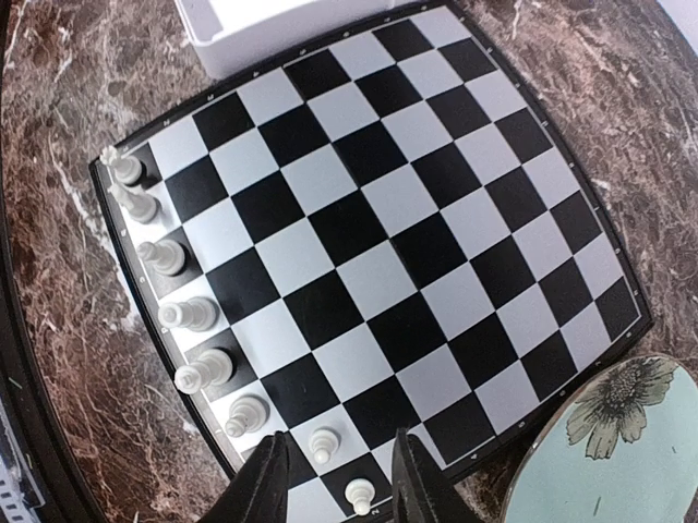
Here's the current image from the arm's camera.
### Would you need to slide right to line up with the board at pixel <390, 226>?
Yes.

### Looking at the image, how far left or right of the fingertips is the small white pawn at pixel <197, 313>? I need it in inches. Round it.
That's 3in left.

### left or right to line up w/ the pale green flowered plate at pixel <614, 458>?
Right, no doubt.

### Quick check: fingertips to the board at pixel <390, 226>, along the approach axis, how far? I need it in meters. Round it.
0.12m in the pointing direction.

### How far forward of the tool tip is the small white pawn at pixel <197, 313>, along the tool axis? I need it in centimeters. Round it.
About 9cm.

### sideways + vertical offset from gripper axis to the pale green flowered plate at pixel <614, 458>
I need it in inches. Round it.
It's 8in right and 5in down.

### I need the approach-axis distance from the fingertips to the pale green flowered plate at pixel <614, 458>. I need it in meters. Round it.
Around 0.05m to go.

